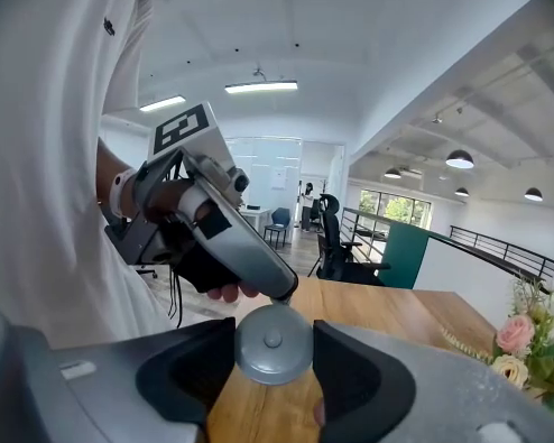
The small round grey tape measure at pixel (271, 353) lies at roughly 0.08 m from the camera.
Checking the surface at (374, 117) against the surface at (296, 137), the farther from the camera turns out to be the surface at (296, 137).
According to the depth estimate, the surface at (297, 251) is 3.30 m from the camera.
